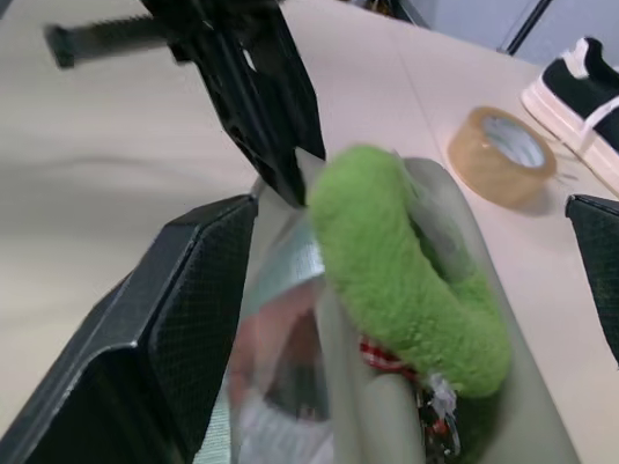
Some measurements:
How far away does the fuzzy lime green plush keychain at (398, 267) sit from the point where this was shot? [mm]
~92 millimetres

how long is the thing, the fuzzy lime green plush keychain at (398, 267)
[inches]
~2.4 inches

